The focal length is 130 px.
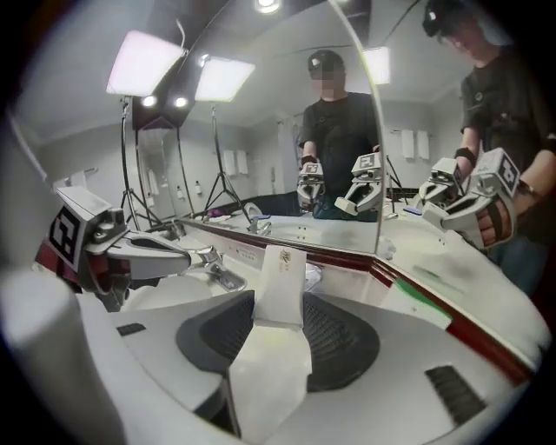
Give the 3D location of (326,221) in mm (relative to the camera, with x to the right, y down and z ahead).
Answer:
(294, -20, 817)

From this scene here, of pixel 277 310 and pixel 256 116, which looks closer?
pixel 277 310

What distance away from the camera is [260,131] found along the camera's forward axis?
184.1cm

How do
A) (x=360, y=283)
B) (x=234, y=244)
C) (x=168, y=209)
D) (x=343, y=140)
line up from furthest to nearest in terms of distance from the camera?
1. (x=168, y=209)
2. (x=343, y=140)
3. (x=234, y=244)
4. (x=360, y=283)

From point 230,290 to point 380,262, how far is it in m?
0.381

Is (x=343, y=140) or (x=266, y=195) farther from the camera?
(x=266, y=195)

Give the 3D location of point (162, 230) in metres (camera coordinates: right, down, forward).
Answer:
(-1.139, 0.062, 0.995)

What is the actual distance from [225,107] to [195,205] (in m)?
1.360

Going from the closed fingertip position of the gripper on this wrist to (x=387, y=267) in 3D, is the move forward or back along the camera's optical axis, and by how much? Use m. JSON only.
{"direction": "forward", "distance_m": 0.060}

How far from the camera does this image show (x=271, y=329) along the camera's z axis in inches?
9.01

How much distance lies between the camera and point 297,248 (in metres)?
0.294

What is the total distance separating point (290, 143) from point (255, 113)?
747 millimetres

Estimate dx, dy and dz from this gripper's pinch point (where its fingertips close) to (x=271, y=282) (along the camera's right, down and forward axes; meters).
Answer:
(-0.001, -0.003, 0.001)

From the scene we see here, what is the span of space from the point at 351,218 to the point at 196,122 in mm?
2058

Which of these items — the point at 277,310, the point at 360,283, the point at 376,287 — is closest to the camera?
the point at 277,310

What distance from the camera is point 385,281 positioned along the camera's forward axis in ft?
0.544

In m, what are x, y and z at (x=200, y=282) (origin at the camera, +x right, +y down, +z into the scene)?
(-0.285, 0.208, 0.396)

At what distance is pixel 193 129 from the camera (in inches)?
49.59

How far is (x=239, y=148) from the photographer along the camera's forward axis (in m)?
1.846

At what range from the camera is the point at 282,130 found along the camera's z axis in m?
1.792

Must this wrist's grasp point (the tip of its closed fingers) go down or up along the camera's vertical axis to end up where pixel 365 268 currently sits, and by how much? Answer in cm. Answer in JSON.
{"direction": "down", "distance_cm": 2.7}

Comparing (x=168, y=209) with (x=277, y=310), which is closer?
(x=277, y=310)

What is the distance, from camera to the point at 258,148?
76.90 inches

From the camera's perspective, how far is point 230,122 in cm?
163.9

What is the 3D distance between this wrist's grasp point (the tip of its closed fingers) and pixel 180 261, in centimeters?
12.7

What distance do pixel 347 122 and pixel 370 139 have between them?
6.18 inches

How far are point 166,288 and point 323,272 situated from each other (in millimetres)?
571
